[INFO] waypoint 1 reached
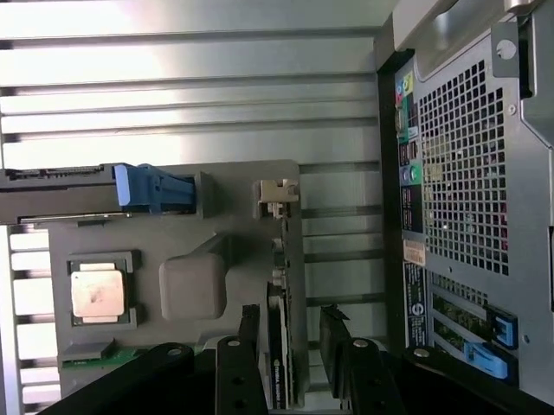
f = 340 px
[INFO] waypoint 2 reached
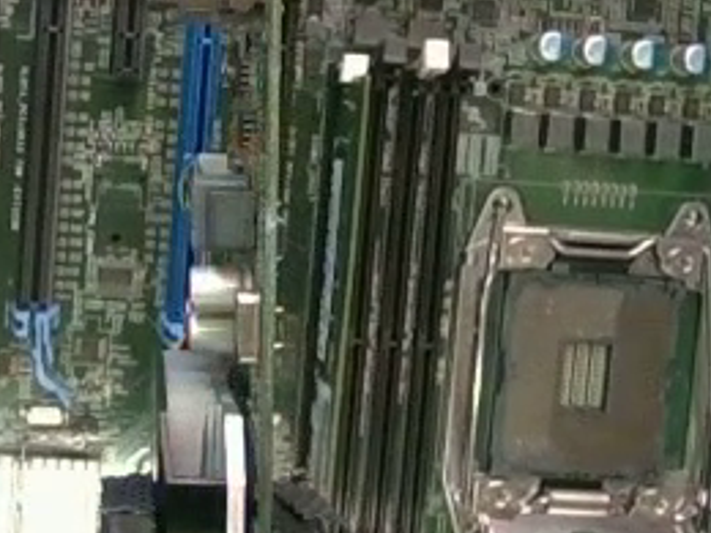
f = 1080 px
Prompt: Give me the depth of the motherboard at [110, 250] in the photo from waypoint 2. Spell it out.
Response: twenty-nine centimetres

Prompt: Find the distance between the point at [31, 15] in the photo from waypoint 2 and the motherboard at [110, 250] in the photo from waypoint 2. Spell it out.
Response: seven centimetres

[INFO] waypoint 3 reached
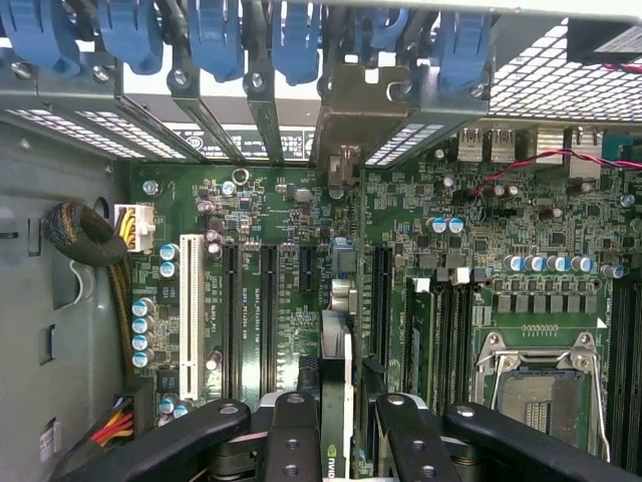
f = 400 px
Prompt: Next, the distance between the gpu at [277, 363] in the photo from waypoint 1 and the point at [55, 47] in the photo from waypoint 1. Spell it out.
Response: thirty-two centimetres

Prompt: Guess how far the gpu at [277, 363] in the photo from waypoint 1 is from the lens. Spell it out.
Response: twenty-three centimetres

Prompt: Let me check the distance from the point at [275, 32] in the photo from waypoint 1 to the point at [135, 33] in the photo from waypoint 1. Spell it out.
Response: twelve centimetres

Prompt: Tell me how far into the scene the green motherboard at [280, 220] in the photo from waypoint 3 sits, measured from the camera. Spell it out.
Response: twenty-two centimetres

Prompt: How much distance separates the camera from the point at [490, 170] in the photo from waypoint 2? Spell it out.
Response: thirty-one centimetres

